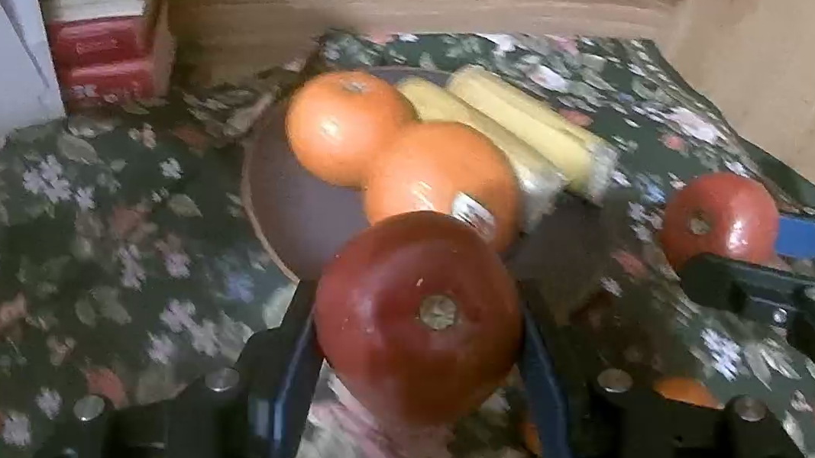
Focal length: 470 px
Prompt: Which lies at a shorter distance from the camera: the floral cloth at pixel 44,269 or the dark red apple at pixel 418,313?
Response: the dark red apple

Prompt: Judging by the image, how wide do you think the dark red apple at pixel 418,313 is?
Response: 4.3 cm

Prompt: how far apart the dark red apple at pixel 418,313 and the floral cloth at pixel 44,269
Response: 19.3 cm

